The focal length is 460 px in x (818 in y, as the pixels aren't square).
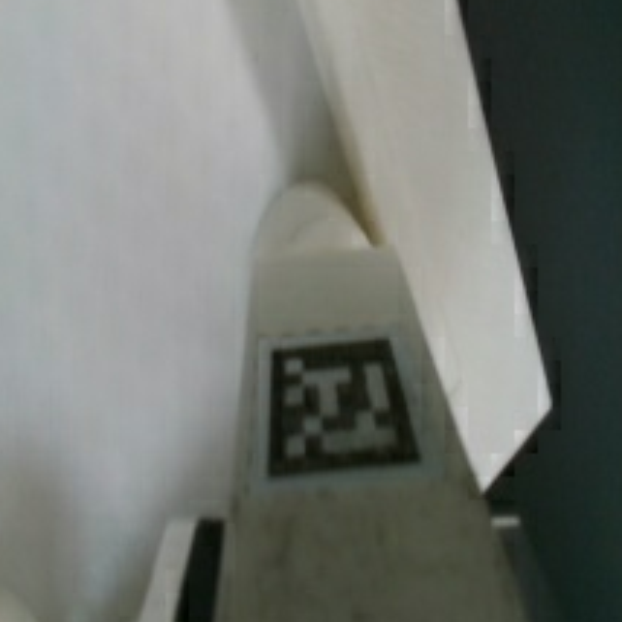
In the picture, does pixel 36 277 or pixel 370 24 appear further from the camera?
pixel 36 277

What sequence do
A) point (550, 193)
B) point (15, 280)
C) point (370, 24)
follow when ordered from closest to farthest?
point (370, 24)
point (15, 280)
point (550, 193)

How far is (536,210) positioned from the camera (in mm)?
141

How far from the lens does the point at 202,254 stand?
0.408ft

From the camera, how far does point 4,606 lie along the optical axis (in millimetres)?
130

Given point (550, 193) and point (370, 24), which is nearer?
point (370, 24)

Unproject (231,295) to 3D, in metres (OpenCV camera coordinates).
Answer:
(-0.022, -0.003, 0.128)

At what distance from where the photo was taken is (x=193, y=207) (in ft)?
0.40

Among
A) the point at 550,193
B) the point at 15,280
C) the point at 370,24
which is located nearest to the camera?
the point at 370,24

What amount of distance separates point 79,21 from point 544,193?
13.1cm

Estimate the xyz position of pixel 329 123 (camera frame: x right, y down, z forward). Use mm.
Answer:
(5, -29, 124)

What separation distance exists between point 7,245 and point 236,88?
62mm

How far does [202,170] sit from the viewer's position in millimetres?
120

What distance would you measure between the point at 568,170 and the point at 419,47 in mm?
69

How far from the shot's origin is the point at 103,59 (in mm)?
112

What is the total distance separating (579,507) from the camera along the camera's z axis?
164mm

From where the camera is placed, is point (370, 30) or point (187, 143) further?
point (187, 143)

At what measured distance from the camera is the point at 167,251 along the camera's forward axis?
12.3 centimetres

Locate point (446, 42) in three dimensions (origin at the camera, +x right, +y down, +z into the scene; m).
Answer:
(0.029, -0.033, 0.099)

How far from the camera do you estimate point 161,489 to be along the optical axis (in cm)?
13.5

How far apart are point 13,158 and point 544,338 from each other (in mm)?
155

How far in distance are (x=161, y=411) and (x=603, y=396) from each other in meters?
0.14
